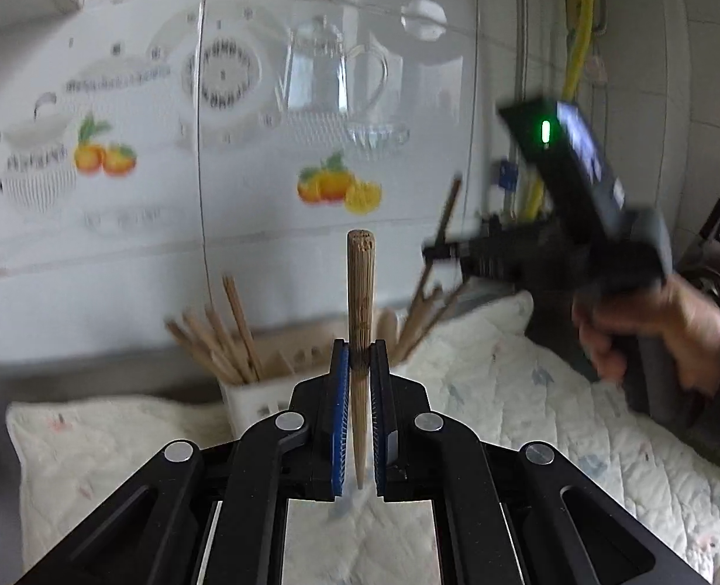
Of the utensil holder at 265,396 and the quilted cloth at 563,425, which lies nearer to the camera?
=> the utensil holder
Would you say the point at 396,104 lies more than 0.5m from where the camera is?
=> no
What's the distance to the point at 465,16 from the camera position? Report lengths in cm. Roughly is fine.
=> approx. 34cm
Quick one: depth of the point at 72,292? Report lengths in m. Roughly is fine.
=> approx. 0.28m
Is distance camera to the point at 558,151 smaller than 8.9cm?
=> no
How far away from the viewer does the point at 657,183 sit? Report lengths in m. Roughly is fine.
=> approx. 0.44m
